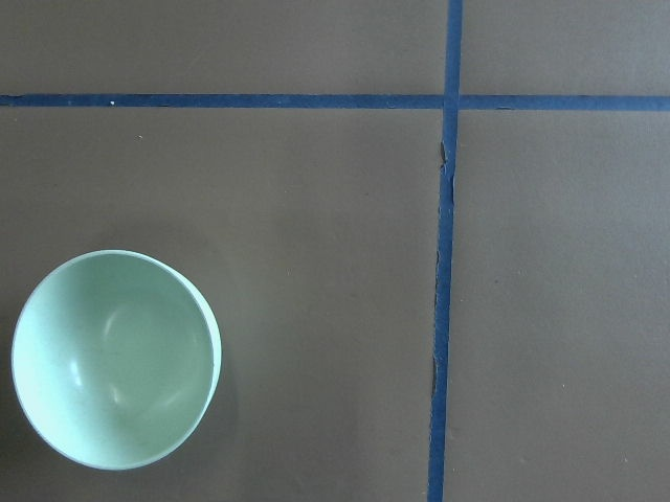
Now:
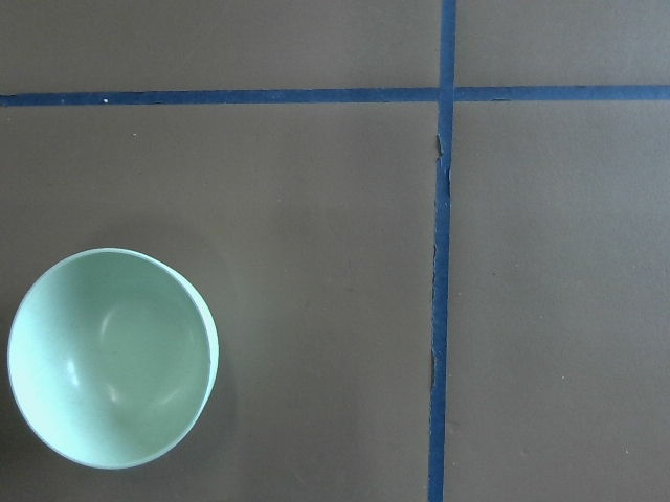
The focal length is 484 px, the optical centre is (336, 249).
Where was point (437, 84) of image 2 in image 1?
[442, 91]
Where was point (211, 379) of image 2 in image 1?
[214, 381]
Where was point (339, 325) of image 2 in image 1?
[341, 330]
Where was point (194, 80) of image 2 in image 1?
[200, 83]
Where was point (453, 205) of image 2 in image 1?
[457, 212]
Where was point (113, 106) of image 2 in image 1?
[120, 108]
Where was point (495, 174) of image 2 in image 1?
[499, 181]
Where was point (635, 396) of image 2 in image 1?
[635, 405]
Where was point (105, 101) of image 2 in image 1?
[112, 104]
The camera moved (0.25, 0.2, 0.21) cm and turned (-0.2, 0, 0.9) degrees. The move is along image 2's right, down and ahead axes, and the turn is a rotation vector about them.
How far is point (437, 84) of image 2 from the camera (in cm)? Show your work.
In image 1: (442, 91)
Lens distortion: small
Without the rotation = (442, 91) rotated by (0.2, 0, -0.9) degrees = (440, 87)
Disparity in x = 440 - 437 = 3 px, too small to triangulate
Depth by eye ≈ 33.6 cm
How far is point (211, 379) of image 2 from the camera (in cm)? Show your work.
In image 1: (214, 381)
Lens distortion: small
Without the rotation = (214, 381) rotated by (0.2, 0, -0.9) degrees = (216, 381)
Disparity in x = 216 - 211 = 5 px, too small to triangulate
Depth by eye ≈ 29.8 cm
